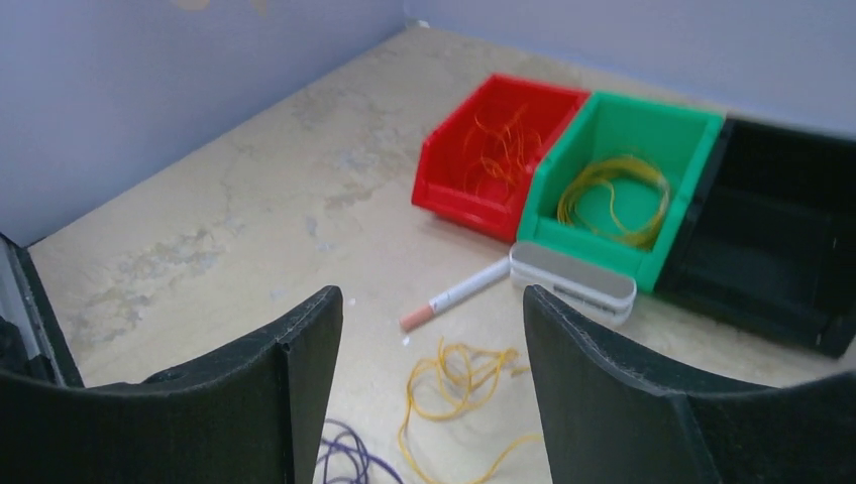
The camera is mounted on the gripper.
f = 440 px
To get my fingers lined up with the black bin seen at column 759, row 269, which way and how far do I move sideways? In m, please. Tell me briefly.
0.278 metres right, more or less.

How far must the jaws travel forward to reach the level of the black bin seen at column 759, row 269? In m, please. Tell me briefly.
About 0.136 metres along the axis.

